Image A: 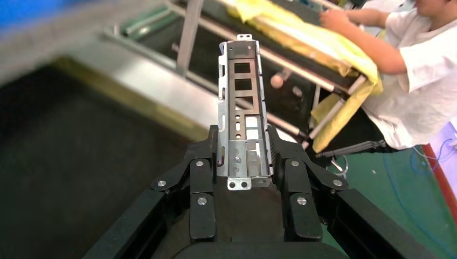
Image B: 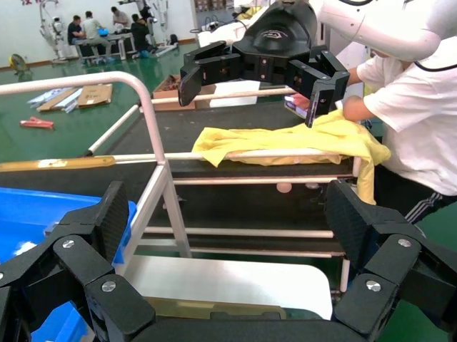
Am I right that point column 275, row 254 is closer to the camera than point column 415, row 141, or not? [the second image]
No.
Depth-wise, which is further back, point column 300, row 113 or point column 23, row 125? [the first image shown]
point column 300, row 113
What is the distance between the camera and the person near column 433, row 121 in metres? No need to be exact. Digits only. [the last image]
1.07
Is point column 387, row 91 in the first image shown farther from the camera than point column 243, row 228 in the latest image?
No.
